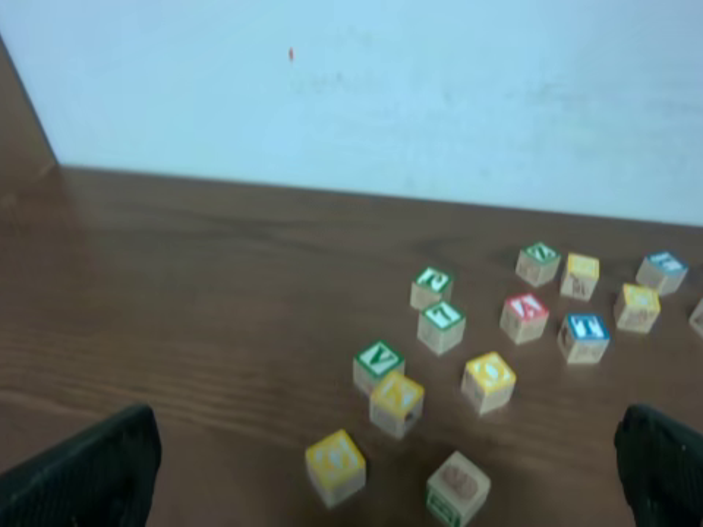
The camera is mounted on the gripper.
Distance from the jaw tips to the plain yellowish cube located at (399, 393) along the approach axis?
0.201 m

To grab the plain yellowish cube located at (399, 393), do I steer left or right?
right

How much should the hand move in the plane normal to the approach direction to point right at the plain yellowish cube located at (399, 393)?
right: 0.011 m, down: 0.167 m

